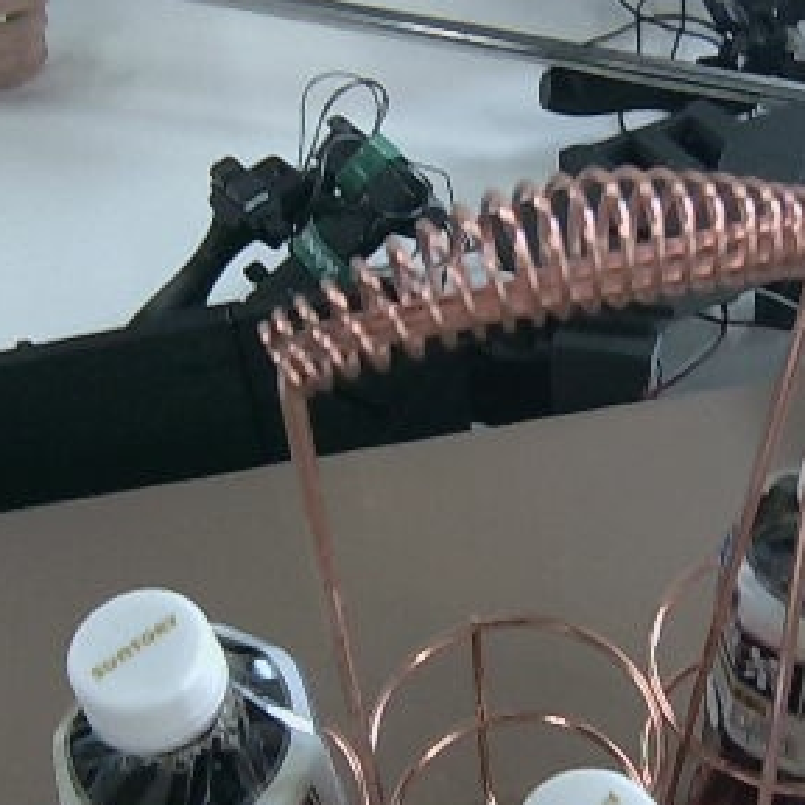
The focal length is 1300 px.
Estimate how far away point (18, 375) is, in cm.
57.2
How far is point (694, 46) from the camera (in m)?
1.008
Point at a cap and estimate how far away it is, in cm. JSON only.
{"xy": [146, 658], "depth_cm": 26.9}
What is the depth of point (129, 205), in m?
0.883
